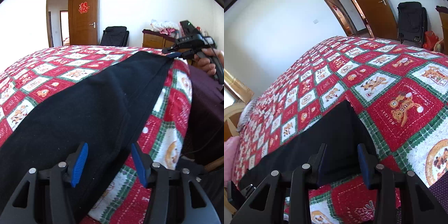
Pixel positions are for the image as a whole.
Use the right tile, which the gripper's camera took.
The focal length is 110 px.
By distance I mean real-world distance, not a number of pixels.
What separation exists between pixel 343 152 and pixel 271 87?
4.749 feet

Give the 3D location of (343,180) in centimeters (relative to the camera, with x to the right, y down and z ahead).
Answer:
(0.9, 8.7, 11.6)

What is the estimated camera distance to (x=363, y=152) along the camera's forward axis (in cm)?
9.1

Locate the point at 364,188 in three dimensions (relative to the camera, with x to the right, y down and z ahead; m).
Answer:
(0.031, 0.085, 0.093)

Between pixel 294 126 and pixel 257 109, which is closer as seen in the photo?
pixel 294 126

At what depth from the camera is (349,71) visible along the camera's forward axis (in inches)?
13.41

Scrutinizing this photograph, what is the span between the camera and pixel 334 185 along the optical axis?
119mm

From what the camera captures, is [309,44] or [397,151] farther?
[309,44]

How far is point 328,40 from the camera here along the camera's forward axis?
41.20 inches

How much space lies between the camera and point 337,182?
0.389 ft

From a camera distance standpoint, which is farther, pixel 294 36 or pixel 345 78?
pixel 294 36

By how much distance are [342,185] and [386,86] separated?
0.591 feet

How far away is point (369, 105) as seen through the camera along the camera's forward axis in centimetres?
17.8

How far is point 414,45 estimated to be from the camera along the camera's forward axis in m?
1.111

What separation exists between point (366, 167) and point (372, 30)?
3.133 m

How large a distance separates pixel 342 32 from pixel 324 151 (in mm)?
2596

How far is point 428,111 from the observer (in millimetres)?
91
